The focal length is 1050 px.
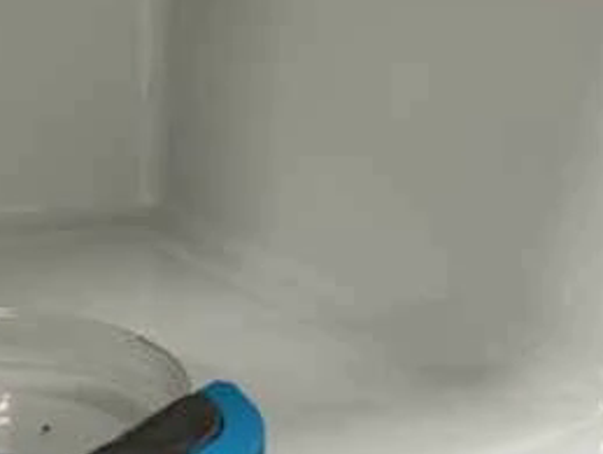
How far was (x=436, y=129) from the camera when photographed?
0.291 m

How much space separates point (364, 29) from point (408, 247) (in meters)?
0.065

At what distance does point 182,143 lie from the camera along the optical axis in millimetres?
403

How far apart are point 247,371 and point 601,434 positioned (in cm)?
9.2

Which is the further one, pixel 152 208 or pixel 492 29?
pixel 152 208

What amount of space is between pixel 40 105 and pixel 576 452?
24.1cm

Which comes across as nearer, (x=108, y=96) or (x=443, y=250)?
(x=443, y=250)

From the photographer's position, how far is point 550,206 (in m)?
0.261

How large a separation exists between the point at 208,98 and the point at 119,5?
0.161 feet

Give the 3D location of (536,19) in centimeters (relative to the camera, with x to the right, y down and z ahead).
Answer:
(5.8, -5.1, 25.9)

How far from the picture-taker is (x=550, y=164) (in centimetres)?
26.0

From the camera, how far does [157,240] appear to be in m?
0.385

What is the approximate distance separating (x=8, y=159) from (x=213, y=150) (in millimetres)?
74

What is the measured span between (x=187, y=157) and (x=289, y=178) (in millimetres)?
65

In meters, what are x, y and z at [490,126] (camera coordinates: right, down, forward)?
(0.049, -0.026, 0.275)

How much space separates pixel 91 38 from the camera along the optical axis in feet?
1.290

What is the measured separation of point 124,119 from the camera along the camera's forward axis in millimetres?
408

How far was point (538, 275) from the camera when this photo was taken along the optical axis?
0.265 metres

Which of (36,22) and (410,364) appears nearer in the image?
(410,364)

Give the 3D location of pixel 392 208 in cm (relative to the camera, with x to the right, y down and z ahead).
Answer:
(2.7, -0.5, 30.9)

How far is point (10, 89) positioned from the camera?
0.383m
